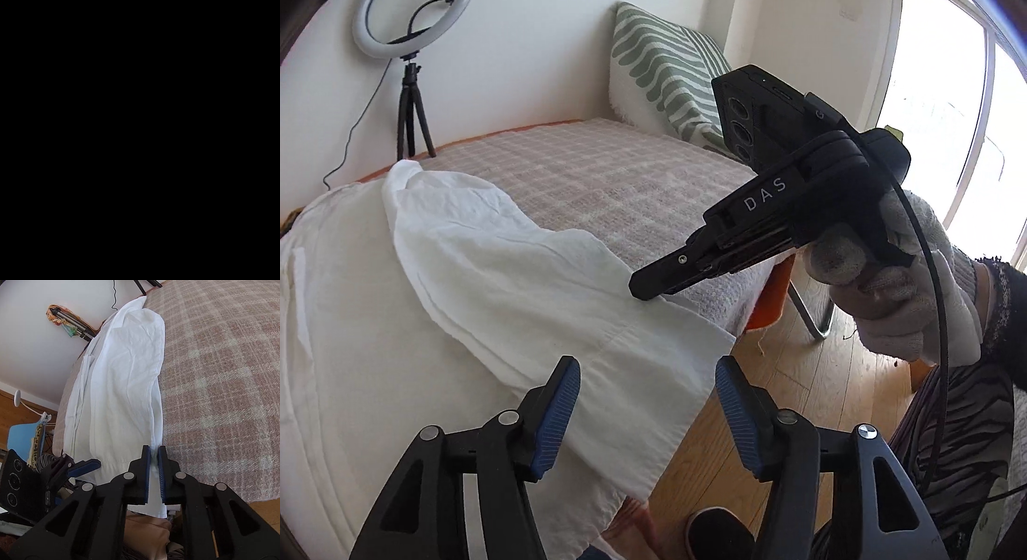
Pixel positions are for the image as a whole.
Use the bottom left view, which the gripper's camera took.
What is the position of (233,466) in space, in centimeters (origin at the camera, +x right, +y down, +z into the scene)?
(6.9, 3.6, 7.7)

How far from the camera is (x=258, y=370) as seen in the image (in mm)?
74

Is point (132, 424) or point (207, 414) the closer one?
point (207, 414)

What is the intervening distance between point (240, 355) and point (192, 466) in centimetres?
11.3

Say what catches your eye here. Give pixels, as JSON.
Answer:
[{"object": "blue chair", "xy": [21, 435]}]

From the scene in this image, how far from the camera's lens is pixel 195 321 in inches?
5.40

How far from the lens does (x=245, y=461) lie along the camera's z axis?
0.071 metres

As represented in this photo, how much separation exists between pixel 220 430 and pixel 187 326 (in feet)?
0.490

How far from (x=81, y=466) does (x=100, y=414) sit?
0.261 feet

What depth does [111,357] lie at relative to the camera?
0.215 meters

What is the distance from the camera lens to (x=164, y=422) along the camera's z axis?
0.130 m

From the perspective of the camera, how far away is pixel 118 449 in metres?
0.153

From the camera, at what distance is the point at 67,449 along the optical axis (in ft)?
1.039

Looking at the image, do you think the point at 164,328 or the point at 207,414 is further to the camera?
the point at 164,328

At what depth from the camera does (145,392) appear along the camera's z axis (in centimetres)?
14.8

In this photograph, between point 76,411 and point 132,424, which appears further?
point 76,411

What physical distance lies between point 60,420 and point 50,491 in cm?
46.3

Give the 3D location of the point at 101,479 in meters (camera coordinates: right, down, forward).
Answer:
(-0.058, 0.088, 0.177)
